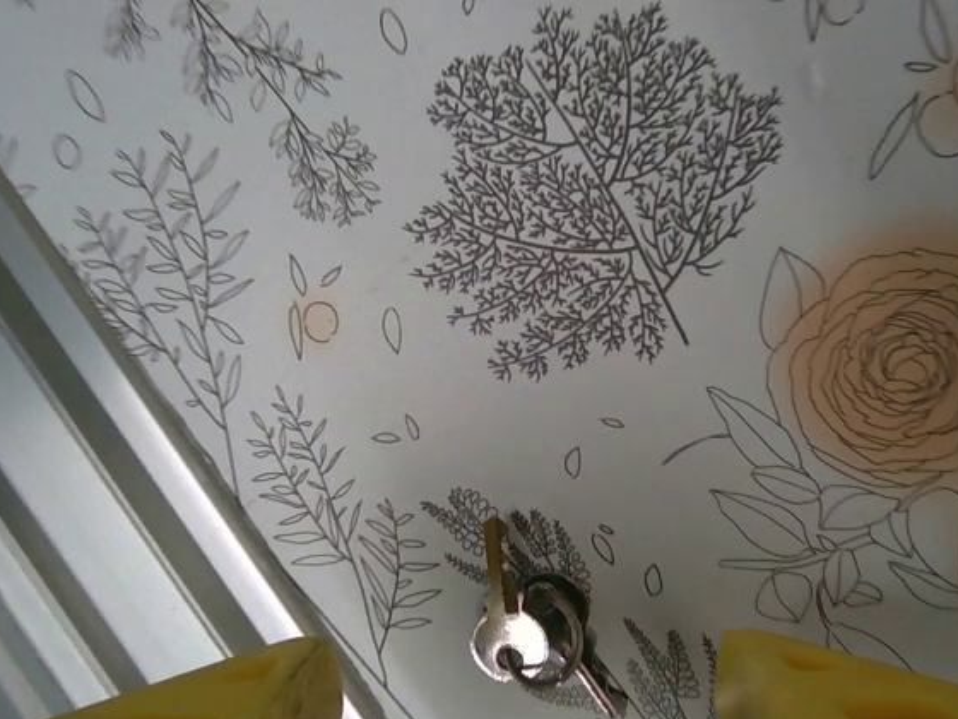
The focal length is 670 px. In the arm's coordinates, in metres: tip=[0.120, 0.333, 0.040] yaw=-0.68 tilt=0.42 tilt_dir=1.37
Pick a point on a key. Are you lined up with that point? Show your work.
Key: at (508, 642)
Going straight down, the gripper lands at: (552, 607)
Offset right in the image ≈ -0.008 m
Offset up in the image ≈ -0.006 m
Image right, in the arm's axes = (cos(yaw), sin(yaw)) = (cos(-0.68), sin(-0.68)) = (0.778, -0.629)
Image up, in the arm's axes = (-sin(yaw), cos(yaw)) = (0.629, 0.778)
Move = offset right × image right + offset up × image up = -0.008 × (0.778, -0.629) + (-0.006) × (0.629, 0.778) = (-0.010, 0.000) m
New position = tip + move = (0.120, 0.333) + (-0.010, 0.000) = (0.110, 0.333) m
Length of the move = √((-0.010)² + 0.000²) = 0.010 m
Lined up (within 0.02 m)? 0.010 < 0.02, so yes
